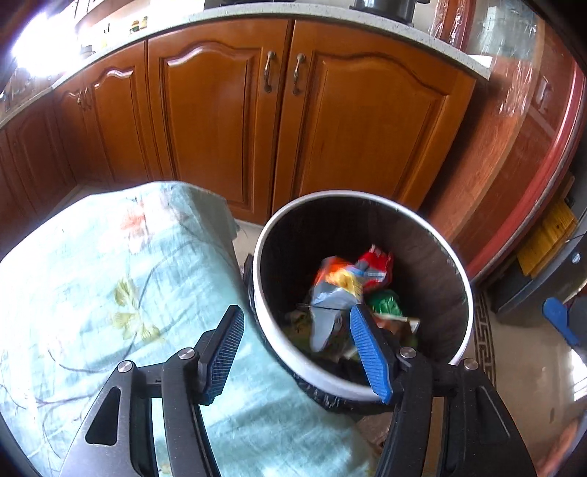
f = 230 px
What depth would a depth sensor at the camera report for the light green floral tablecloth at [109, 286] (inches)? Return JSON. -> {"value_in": 6.2}
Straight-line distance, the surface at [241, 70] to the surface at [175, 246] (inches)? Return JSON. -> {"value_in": 19.0}
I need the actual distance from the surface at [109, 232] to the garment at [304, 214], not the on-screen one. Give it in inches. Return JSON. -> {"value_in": null}
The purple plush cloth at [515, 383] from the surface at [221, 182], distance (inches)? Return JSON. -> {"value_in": null}
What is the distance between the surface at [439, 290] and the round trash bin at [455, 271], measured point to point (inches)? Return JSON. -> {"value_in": 1.2}
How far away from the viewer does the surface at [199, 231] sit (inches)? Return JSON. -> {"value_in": 8.7}
